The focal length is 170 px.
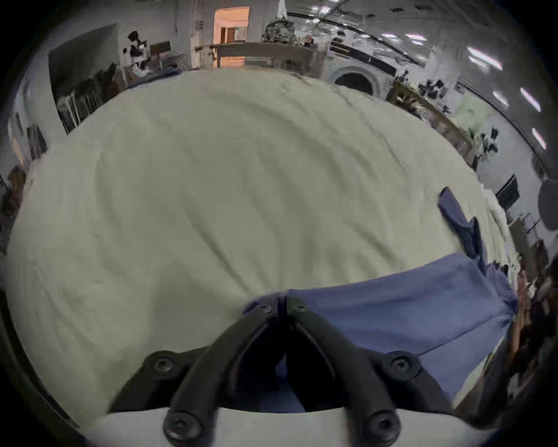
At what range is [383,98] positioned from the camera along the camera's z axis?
0.946m

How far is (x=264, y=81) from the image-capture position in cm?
36.2

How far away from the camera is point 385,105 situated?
0.528 meters
